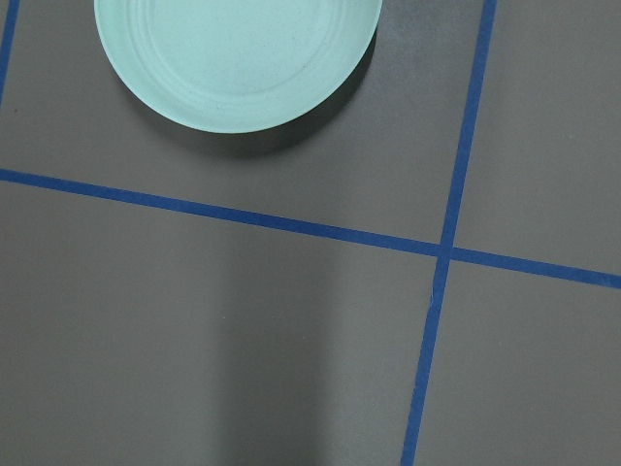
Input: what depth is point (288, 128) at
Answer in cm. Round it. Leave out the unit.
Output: 37
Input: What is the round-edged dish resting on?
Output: A grey surface
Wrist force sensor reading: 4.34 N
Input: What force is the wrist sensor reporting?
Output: The wrist sensor is reporting a force of 4.34 N.
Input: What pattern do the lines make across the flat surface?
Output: Blue lines cross each other to form a grid.
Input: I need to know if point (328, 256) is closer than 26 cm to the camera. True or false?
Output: false
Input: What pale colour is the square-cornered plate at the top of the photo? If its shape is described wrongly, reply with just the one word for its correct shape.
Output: Round
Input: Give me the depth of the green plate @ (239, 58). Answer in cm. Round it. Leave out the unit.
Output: 37
